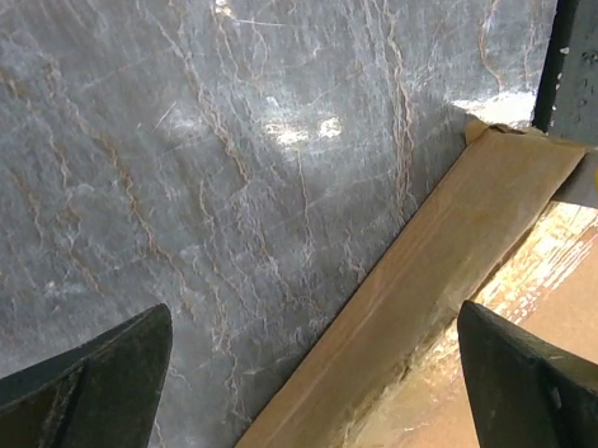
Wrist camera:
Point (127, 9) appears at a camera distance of 13.2 cm.
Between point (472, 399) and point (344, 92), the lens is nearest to point (472, 399).
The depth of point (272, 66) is 15.1 cm.
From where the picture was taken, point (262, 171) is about 16.3 cm away.
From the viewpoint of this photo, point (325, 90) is 16.1 cm away.
